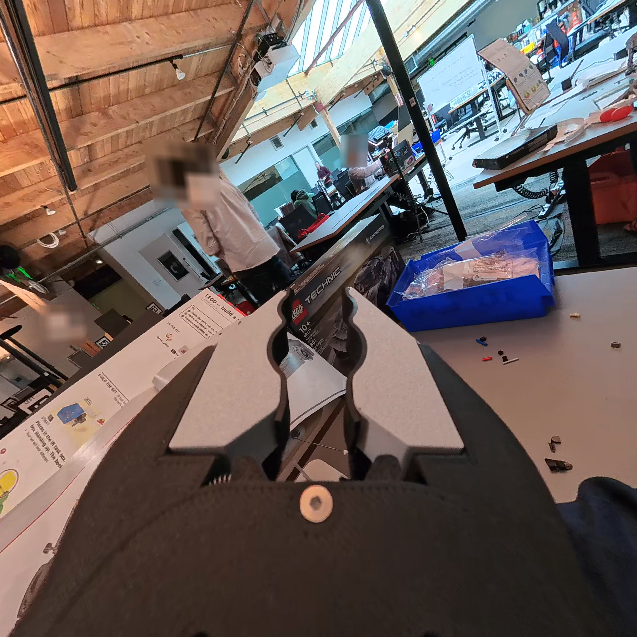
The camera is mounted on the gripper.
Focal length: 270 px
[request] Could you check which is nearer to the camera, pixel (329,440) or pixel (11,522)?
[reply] Pixel (11,522).
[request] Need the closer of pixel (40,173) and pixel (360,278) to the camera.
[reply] Pixel (360,278).
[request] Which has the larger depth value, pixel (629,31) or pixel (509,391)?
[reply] Pixel (629,31).
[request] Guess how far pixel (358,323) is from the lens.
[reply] 10.5cm.
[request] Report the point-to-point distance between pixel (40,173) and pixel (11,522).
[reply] 579.5cm.
